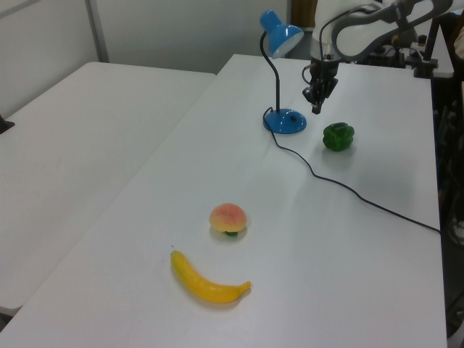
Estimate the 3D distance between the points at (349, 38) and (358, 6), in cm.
12.0
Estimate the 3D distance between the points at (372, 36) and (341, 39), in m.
0.065
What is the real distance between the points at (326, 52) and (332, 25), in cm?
7.0
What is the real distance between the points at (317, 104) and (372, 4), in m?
0.309
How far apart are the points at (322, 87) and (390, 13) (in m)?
0.307
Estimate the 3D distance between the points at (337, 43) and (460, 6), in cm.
25.2
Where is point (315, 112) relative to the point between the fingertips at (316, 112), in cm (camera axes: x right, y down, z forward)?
-0.7, 0.0, -1.7
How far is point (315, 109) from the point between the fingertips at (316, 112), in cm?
2.3
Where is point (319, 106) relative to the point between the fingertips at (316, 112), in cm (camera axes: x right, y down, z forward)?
0.3, -1.5, -2.8
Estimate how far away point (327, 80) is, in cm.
121.6
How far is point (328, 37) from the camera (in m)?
1.094
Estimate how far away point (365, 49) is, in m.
0.981
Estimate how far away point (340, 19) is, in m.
1.061
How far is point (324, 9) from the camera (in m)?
1.058
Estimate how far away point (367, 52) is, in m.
0.990
